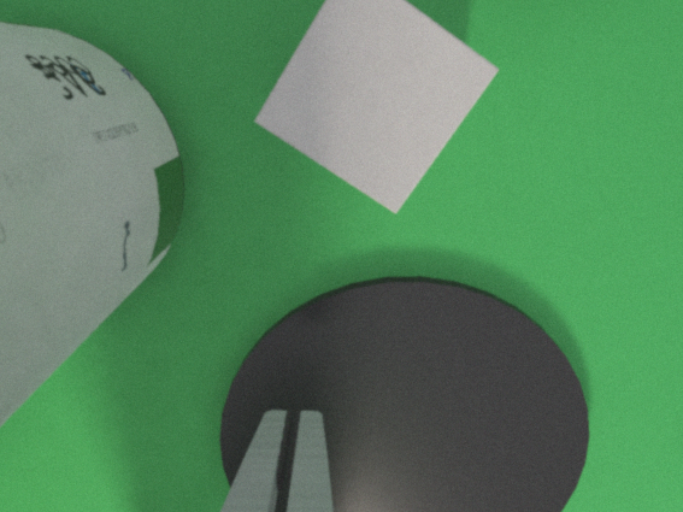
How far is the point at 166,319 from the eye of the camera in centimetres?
14.2

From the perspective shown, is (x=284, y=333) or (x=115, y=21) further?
(x=284, y=333)

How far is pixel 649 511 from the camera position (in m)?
0.161

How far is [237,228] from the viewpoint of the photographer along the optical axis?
0.437 ft

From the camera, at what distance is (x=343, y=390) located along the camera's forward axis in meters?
0.144

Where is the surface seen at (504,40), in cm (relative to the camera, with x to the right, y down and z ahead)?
(3.6, -4.8, 11.7)

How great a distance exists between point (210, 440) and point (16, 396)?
0.092 metres

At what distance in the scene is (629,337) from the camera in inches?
5.57

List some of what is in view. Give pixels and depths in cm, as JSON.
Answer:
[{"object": "coaster", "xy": [419, 408], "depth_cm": 14.6}, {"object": "block", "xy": [375, 89], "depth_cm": 9.2}]

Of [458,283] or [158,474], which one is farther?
[158,474]

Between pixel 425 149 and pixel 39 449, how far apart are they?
0.144m

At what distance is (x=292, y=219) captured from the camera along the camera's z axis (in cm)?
13.2

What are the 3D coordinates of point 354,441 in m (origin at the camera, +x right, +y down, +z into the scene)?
(0.004, 0.052, 0.150)

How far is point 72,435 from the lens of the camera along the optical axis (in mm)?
156

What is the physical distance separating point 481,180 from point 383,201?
4.0 centimetres

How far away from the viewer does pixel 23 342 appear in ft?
0.216

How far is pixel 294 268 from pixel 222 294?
0.021 m
